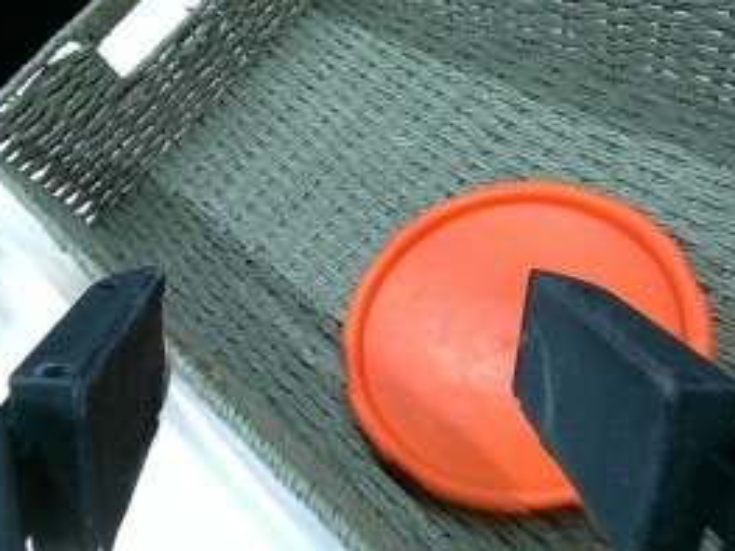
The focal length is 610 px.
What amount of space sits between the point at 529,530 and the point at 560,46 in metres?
0.247

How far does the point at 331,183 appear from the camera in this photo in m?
0.359

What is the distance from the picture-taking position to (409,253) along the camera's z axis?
29.2cm

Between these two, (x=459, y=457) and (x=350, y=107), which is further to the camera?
(x=350, y=107)

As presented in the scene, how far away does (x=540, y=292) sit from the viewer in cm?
9.9

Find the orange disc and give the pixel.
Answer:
(515, 334)

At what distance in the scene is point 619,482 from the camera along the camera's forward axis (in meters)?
0.081

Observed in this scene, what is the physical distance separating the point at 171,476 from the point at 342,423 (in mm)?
98

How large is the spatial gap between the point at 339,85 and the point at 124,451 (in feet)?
1.142

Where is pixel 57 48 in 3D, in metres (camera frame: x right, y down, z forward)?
(-0.175, -0.128, 0.319)

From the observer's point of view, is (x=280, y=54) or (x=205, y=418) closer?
(x=205, y=418)

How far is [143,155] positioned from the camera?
392 mm

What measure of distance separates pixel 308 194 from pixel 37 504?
1.002 feet

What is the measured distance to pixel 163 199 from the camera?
393 millimetres

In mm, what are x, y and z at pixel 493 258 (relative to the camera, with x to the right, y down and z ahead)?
(55, -8, 284)

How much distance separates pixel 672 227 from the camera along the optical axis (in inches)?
11.62

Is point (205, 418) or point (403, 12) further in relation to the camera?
point (403, 12)

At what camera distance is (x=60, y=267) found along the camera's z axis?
0.401 meters
